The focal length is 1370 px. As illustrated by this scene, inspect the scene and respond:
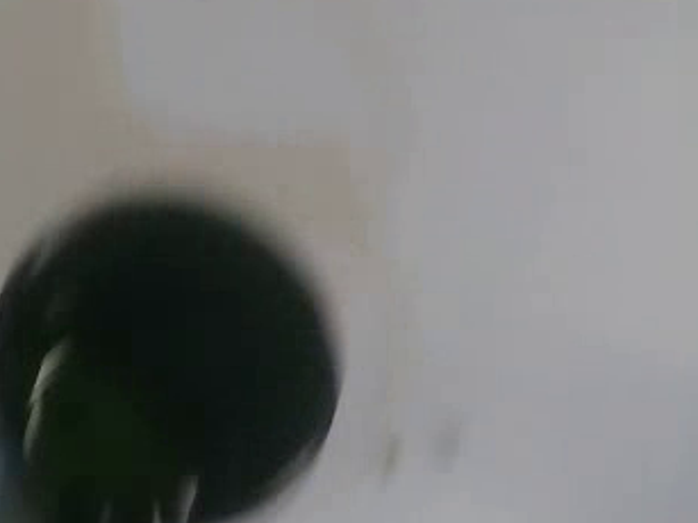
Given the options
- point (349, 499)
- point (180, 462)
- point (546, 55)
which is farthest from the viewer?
point (546, 55)

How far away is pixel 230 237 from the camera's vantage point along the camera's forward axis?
0.37 meters

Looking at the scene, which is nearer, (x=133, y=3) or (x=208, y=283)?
(x=208, y=283)

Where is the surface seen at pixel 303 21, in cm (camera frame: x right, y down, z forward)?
(-1.6, -8.5, 49.0)

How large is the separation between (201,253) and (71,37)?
0.437ft

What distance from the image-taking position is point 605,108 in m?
0.51

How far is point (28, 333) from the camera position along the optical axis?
345 mm

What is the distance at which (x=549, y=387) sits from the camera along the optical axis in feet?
1.52

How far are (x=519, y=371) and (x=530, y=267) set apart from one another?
39 mm

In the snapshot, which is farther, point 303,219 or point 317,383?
point 303,219

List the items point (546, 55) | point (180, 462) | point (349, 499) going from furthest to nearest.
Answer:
point (546, 55) → point (349, 499) → point (180, 462)

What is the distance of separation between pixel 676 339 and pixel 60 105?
0.733 ft

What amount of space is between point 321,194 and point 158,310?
12.3cm

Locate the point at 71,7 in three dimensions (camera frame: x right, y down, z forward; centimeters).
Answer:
(-9.4, -8.7, 46.4)

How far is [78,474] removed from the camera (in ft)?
1.09

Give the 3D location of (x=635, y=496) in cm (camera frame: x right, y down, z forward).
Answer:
(9.2, 7.7, 45.8)

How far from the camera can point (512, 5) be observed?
0.52 meters

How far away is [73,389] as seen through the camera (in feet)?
1.12

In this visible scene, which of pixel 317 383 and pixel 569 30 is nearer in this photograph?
pixel 317 383

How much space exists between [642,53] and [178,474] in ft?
0.90

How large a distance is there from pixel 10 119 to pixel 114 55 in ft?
0.14

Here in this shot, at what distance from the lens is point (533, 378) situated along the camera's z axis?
46.4 cm

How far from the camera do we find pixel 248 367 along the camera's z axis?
0.35 m
